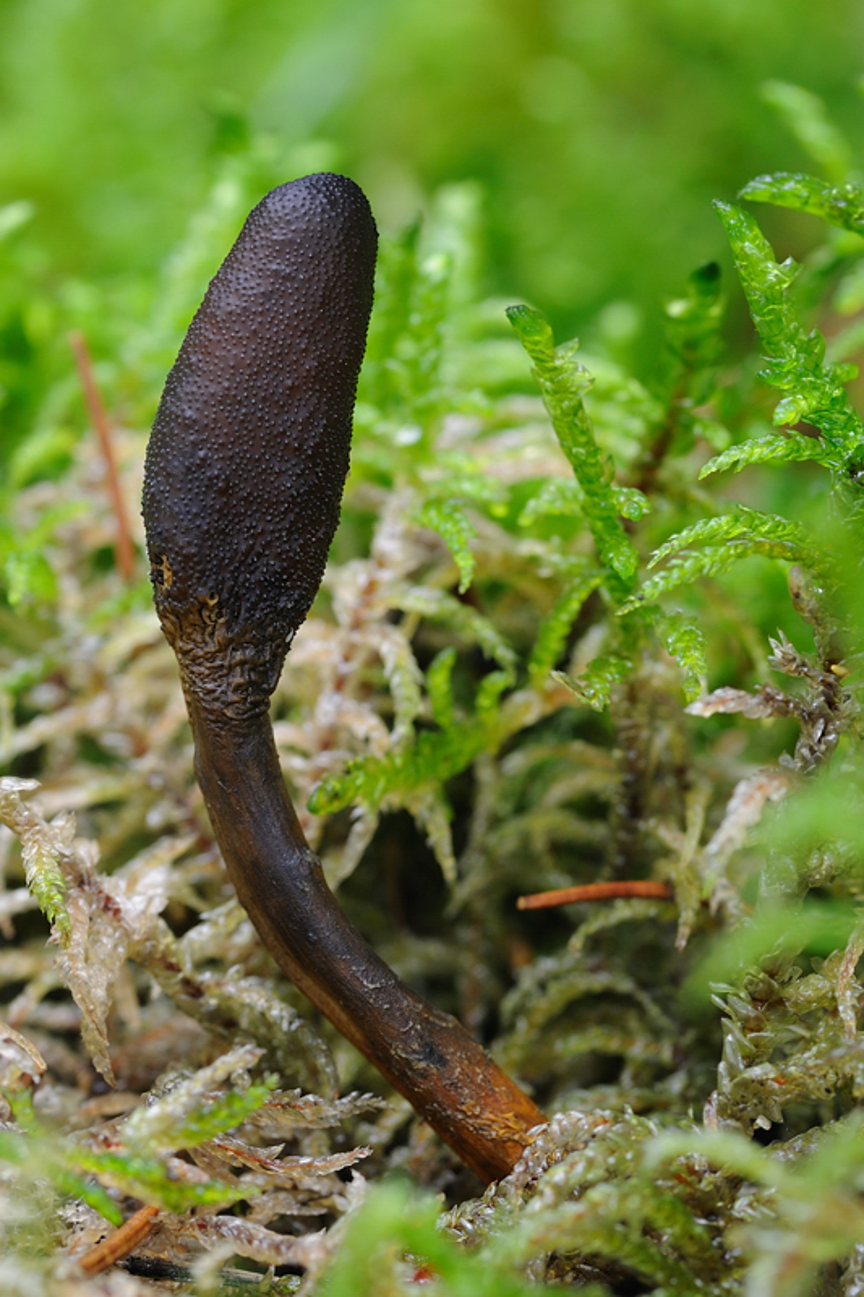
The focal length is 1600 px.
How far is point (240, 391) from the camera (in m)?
0.07
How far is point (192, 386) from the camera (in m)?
0.07
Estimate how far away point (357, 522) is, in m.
0.11
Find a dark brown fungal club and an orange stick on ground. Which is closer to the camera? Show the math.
Dark brown fungal club: at (258, 597), depth ≈ 7.6 cm
Orange stick on ground: at (106, 449), depth ≈ 10.6 cm
Comparison: 7.6 < 10.6
Closer to the camera: dark brown fungal club
